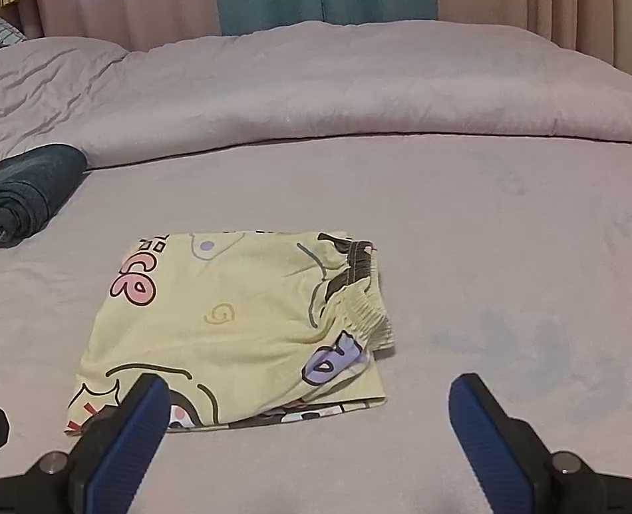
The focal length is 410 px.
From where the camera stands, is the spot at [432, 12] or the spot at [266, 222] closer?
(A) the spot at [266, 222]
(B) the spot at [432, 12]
(A) the spot at [266, 222]
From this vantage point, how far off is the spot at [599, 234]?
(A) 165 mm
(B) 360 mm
(B) 360 mm
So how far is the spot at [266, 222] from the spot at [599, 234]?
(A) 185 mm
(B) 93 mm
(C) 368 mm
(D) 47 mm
(C) 368 mm
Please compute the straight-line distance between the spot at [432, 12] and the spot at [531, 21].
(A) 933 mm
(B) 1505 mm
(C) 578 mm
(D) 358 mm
(D) 358 mm
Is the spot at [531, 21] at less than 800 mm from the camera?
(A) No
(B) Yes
(A) No
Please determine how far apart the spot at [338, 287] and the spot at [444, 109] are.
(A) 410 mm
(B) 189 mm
(A) 410 mm
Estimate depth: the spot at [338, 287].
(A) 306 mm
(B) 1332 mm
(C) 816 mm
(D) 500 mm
(A) 306 mm
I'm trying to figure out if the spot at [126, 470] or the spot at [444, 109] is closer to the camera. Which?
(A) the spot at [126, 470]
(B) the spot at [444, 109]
(A) the spot at [126, 470]
